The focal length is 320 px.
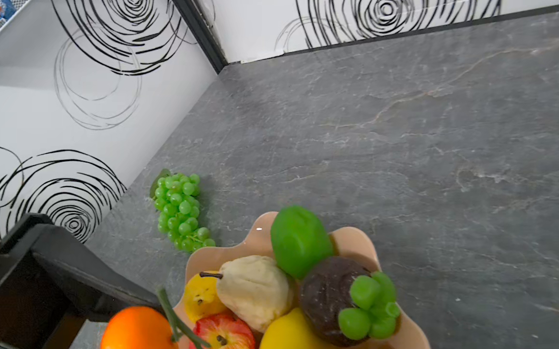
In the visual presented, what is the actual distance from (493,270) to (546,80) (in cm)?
20.9

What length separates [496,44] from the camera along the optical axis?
1.522 ft

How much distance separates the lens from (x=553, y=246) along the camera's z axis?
294mm

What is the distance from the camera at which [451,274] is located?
306 millimetres

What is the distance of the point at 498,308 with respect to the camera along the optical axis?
27.7 centimetres

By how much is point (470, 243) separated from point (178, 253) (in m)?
0.351

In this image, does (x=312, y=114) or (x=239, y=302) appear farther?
(x=312, y=114)

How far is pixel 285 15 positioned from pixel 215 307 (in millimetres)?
596

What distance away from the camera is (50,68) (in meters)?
0.599

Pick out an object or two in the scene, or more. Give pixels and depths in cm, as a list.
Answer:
- peach-pink fruit bowl (413,341): 21.9 cm

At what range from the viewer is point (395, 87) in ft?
1.631

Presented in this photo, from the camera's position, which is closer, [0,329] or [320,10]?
[0,329]

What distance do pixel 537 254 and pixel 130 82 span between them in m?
0.744

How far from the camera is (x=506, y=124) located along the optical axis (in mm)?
386

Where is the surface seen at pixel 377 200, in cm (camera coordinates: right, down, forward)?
(10.1, 2.9, 38.5)

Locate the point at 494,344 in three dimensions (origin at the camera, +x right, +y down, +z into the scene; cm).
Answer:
(15.0, 11.7, 26.2)

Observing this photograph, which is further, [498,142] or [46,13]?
[46,13]

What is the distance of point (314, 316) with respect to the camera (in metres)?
0.236
